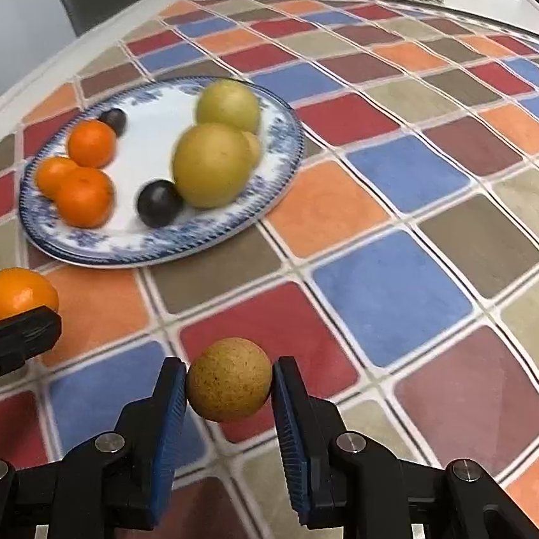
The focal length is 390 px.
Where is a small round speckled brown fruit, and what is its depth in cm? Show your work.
Location: (231, 375)
Endpoints: (187, 379), (270, 379)
Size in pixels = 270 - 187 = 83 px
Physical size ≈ 2.5 cm
Depth = focal length * physical size / size in pixels = 390 * 2.5 / 83 = 11.7 cm
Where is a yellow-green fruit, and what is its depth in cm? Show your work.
Location: (214, 168)
Endpoints: (208, 123), (215, 207)
Size in pixels = sqrt((215 - 208)^2 + (207 - 123)^2) = 84 px
Physical size ≈ 4.9 cm
Depth = focal length * physical size / size in pixels = 390 * 4.9 / 84 = 22.8 cm
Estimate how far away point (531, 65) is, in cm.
35.1
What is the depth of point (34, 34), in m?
0.939
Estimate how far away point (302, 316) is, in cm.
19.5
